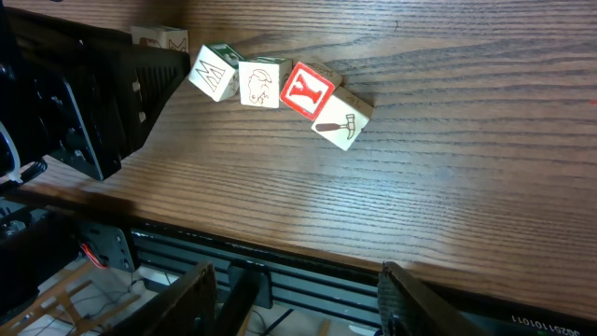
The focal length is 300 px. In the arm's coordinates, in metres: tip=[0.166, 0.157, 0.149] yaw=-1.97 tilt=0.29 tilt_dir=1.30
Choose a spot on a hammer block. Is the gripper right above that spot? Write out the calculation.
Hammer block: at (342, 119)
Spot straight below the gripper: (351, 135)
Gap right in the picture: about -0.007 m
Gap up in the picture: about 0.011 m
Picture right, in the arm's axes = (cos(yaw), sin(yaw)) = (cos(-1.97), sin(-1.97)) = (-0.389, -0.921)
Picture up, in the arm's axes = (-sin(yaw), cos(yaw)) = (0.921, -0.389)
Move = gap right * picture right + gap up * picture up = -0.007 * (-0.389, -0.921) + 0.011 * (0.921, -0.389) = (0.013, 0.002) m
Target = tip + move = (0.166, 0.157) + (0.013, 0.002) = (0.179, 0.159) m
Length of the move = sqrt(0.013^2 + 0.002^2) = 0.013 m
Lined up (within 0.02 m)? 0.013 < 0.02, so yes
